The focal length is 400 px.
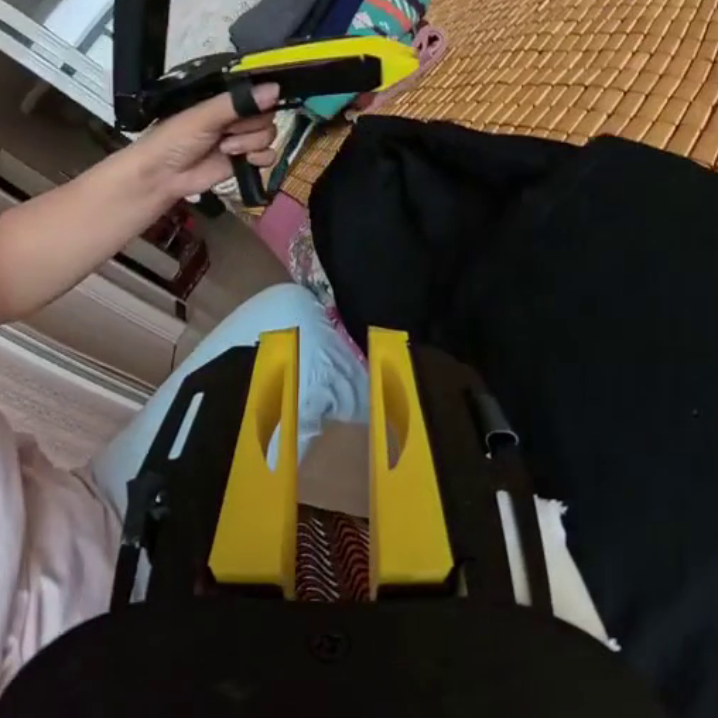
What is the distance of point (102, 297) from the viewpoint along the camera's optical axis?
2386 mm

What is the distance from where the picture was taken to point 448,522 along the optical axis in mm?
68

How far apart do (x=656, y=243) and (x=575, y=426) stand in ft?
0.454

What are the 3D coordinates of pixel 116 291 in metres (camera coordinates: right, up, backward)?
(-1.703, 0.454, -2.434)

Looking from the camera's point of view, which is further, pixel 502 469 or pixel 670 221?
pixel 670 221

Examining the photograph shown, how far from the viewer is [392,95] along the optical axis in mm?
673

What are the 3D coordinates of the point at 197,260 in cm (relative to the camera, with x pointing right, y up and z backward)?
(-153.6, 92.1, -347.7)

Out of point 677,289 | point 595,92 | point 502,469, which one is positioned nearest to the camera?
point 502,469

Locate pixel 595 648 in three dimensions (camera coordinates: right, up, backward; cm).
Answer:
(3.6, -4.4, -4.5)

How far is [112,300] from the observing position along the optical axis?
7.996 ft

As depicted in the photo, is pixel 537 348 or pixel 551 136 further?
pixel 551 136

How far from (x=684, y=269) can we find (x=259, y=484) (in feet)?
0.919

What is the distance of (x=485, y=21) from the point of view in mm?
591

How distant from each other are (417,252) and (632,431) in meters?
0.266

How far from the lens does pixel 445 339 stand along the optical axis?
1.115 ft

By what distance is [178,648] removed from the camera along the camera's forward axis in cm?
4.3

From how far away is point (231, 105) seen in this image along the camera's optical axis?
0.723 feet

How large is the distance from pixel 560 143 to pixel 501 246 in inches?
5.55

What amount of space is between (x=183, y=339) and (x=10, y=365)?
1709 millimetres

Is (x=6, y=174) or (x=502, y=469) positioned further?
(x=6, y=174)

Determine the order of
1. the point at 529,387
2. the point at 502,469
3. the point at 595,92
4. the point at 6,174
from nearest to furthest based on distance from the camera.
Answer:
the point at 502,469 → the point at 529,387 → the point at 595,92 → the point at 6,174

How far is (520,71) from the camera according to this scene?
44.9cm

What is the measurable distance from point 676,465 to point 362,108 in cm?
79.4
